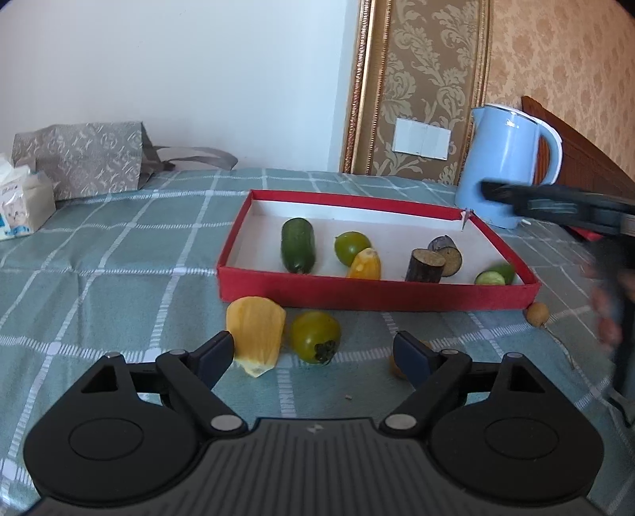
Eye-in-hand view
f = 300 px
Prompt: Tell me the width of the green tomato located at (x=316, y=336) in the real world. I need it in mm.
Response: I'd put it at 32 mm.

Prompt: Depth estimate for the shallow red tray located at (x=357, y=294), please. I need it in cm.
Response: The shallow red tray located at (x=357, y=294) sits about 22.9 cm away.

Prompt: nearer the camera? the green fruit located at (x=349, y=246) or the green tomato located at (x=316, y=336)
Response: Closer: the green tomato

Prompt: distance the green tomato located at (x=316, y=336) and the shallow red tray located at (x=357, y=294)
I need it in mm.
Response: 66 mm

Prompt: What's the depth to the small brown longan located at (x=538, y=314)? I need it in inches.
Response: Somewhere near 9.2 in.

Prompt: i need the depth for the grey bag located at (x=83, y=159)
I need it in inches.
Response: Roughly 14.2 in.

